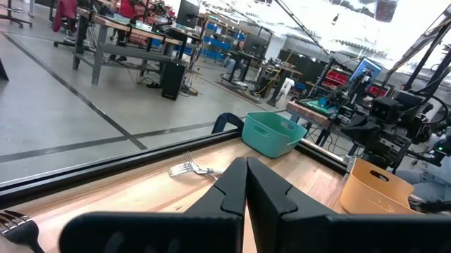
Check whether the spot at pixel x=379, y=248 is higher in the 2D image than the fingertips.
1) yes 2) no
2
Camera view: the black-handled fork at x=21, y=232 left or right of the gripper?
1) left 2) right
1
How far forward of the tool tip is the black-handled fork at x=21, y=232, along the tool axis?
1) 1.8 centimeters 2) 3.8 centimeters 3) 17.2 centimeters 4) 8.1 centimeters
4
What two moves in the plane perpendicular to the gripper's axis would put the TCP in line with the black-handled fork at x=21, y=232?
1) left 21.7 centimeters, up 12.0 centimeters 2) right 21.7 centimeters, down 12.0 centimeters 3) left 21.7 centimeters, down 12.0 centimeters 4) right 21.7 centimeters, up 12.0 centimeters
3
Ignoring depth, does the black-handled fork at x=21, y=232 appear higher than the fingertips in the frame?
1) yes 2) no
2
